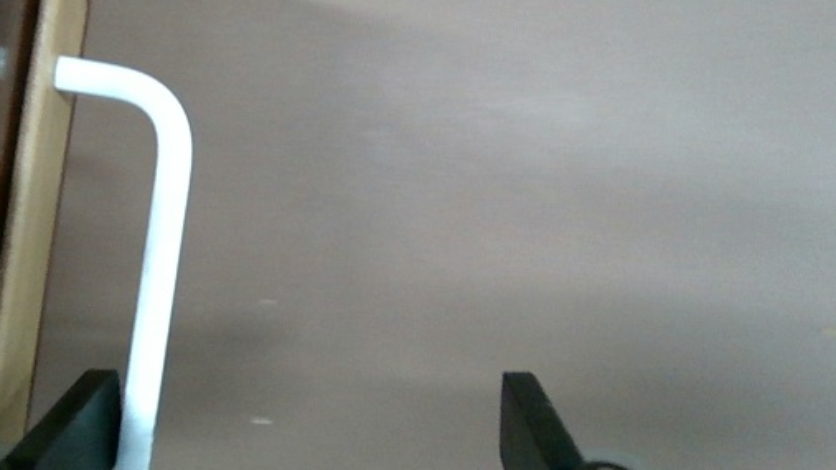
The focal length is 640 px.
[request] Exercise: find the lateral displacement from the fingertips to the handle at (159, 258). Round it.
[reply] 3 cm to the left
[request] Camera frame question: should the TCP go up or down to point at the handle at (159, 258)?
[reply] Up
